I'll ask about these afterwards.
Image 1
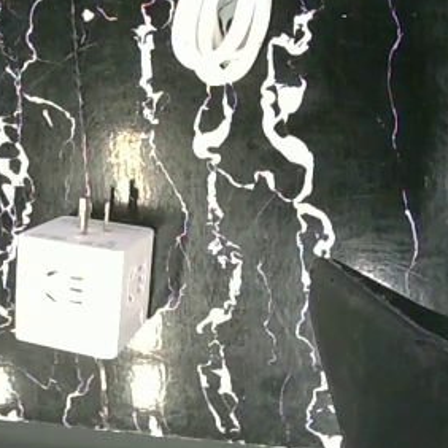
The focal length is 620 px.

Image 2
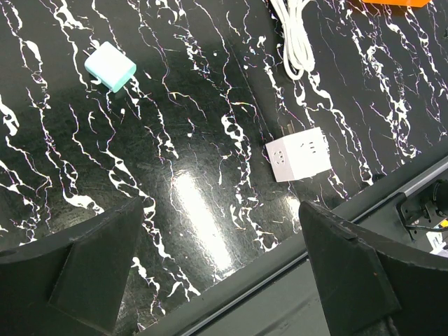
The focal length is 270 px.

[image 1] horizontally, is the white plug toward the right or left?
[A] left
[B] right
A
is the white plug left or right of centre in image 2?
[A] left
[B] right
B
